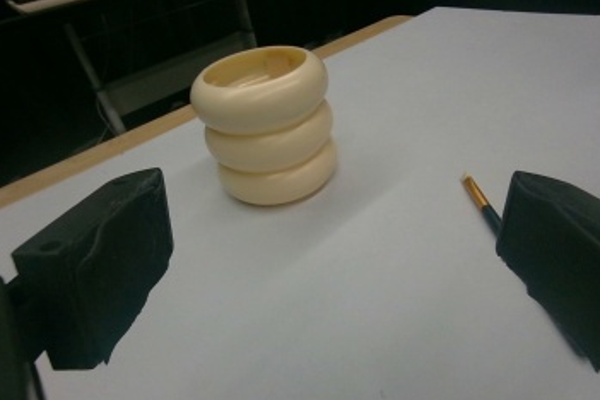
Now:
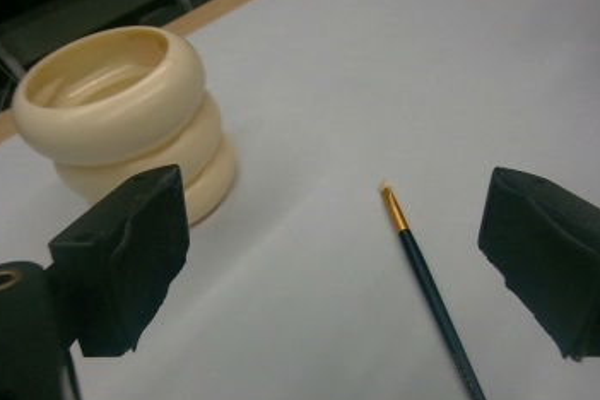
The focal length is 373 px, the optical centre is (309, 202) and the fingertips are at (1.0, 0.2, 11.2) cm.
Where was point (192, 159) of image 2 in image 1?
[308, 145]
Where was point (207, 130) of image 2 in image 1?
[320, 127]
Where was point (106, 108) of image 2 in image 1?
[258, 90]
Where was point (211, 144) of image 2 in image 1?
[320, 140]
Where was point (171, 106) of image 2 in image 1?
[304, 97]
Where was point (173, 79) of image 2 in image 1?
[308, 77]
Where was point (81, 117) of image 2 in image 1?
[240, 94]
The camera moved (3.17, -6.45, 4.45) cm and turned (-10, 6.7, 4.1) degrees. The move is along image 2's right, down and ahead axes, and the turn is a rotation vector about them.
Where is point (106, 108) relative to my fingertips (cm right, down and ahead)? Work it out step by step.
Match in image 1: (258, 90)
Lens distortion: small
With the camera's turn undone = (258, 90) rotated by (10, -6.7, -4.1) degrees = (196, 16)
Disparity in y = 16 - 108 = -92 px
Pixels from centre = 16 - 202 = -186 px
Depth = (focal length * move down - pixels from centre * move ahead) / disparity = (373 * (-6.45) - (-186) * 4.45) / (-92) = (-2405.85 - (-827.7)) / (-92) = -1578.15 / (-92) = 17.2 cm
Right of the camera = (x - centre x) * depth / focal length = (106 - 309) * 17.2 / 373 = -9.4 cm
Down from the camera = (y - centre y) * depth / focal length = (108 - 202) * 17.2 / 373 = -4.3 cm
From the fingertips = (right, down, depth) - fingertips = (-9.4, -4.3, 17.2) - (1.0, 0.2, 11.2) = (-10.4, -4.5, 6.0) cm
Between the fingers? no
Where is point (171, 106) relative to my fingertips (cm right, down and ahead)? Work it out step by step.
Match in image 1: (304, 97)
Lens distortion: small
With the camera's turn undone = (304, 97) rotated by (10, -6.7, -4.1) degrees = (248, 23)
Disparity in y = 23 - 106 = -83 px
Pixels from centre = 23 - 202 = -179 px
Depth = (focal length * move down - pixels from centre * move ahead) / disparity = (373 * (-6.45) - (-179) * 4.45) / (-83) = (-2405.85 - (-796.55)) / (-83) = -1609.3 / (-83) = 19.4 cm
Right of the camera = (x - centre x) * depth / focal length = (171 - 309) * 19.4 / 373 = -7.2 cm
Down from the camera = (y - centre y) * depth / focal length = (106 - 202) * 19.4 / 373 = -5.0 cm
From the fingertips = (right, down, depth) - fingertips = (-7.2, -5.0, 19.4) - (1.0, 0.2, 11.2) = (-8.2, -5.2, 8.2) cm
Between the fingers? no
